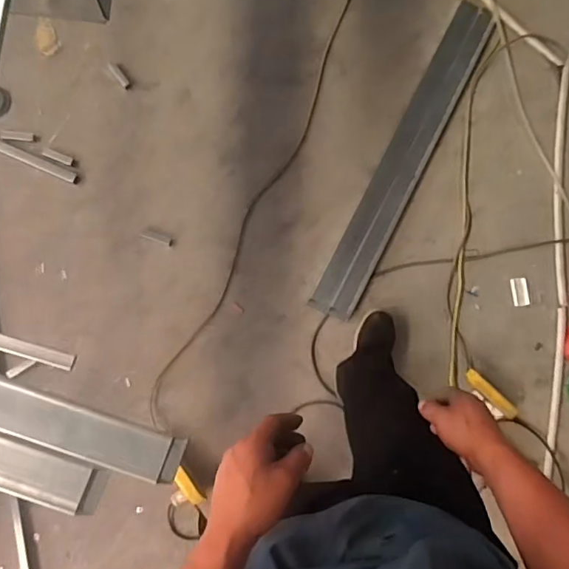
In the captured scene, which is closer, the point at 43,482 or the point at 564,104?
the point at 43,482

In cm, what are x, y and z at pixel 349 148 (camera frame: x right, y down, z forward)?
(18.6, -38.6, 144.4)

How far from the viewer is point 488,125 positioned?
4.971 feet

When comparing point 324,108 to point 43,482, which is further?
point 324,108

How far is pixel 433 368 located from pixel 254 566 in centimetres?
96.4

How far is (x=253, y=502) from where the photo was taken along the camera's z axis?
45.1 cm

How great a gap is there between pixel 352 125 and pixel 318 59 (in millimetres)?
230

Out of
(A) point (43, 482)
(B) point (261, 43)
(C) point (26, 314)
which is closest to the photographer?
(A) point (43, 482)

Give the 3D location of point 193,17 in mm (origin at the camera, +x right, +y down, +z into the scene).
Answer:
(-271, -800, 1523)

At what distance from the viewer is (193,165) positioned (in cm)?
144.6

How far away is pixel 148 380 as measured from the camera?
1376mm

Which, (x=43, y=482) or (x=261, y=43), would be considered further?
(x=261, y=43)

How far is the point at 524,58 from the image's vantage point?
1.547m

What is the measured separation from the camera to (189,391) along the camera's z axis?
1366mm

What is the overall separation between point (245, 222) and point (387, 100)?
0.552 m

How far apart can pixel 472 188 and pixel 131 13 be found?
3.752 feet

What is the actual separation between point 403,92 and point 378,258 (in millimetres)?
503

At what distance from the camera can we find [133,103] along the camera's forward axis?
148.6 cm

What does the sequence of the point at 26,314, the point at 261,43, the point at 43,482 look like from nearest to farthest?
the point at 43,482
the point at 26,314
the point at 261,43

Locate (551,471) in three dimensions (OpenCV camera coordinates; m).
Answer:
(0.734, 0.512, 1.388)

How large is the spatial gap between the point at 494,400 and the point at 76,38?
1.567 m

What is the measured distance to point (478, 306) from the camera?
1440 mm

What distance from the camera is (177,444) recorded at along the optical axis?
2.240 ft
